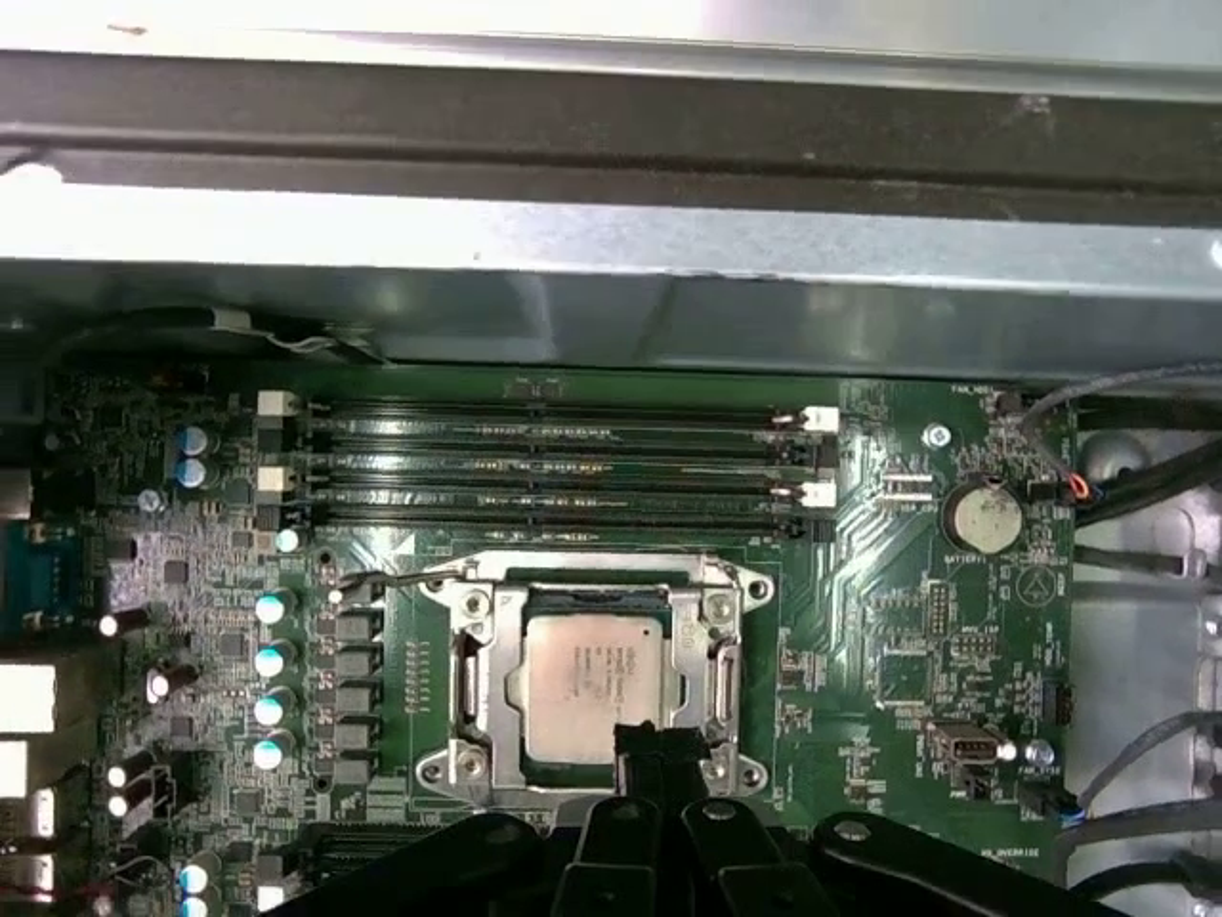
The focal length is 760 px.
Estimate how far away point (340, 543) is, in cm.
21.8
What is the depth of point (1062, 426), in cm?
22.5
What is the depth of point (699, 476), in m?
0.219
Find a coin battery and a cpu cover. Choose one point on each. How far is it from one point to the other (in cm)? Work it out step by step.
Coin battery: pixel (980, 516), depth: about 21.9 cm
Cpu cover: pixel (491, 660), depth: about 21.2 cm
Gap across the image: about 14.7 cm
Depth gap = 21.9 - 21.2 = 0.7 cm
Distance = sqrt(gap across the image^2 + depth gap^2) = sqrt(14.7^2 + 0.7^2) = 14.7 cm
